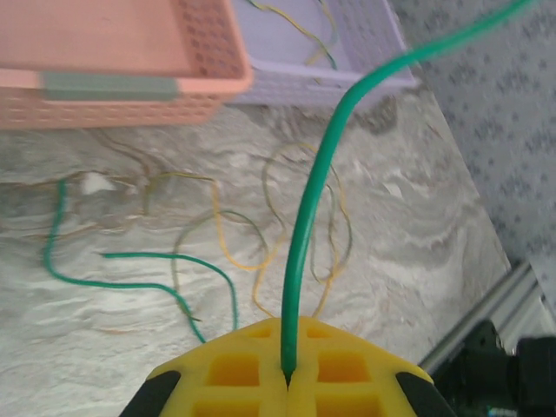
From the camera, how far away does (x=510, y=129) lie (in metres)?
0.601

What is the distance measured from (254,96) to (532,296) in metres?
0.600

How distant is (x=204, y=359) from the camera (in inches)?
2.71

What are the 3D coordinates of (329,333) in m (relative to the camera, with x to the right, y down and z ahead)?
(0.011, 0.029, 0.080)

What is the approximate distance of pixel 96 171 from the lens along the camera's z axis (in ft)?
0.877

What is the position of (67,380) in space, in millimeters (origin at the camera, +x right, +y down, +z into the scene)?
(-141, 112, 221)

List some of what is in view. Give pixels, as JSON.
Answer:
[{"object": "green cable", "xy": [304, 217]}]

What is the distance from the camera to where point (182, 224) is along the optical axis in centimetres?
29.3

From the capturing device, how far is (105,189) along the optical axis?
0.267 metres

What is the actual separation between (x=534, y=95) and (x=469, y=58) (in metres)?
0.131

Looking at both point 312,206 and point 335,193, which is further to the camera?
point 335,193

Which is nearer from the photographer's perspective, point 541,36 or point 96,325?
point 96,325

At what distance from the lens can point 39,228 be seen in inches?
9.29

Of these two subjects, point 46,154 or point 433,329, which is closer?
point 46,154

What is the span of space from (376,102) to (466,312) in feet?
1.079

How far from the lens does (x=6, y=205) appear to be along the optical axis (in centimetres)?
23.0

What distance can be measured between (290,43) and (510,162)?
46.0cm

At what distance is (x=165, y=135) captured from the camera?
0.308 m
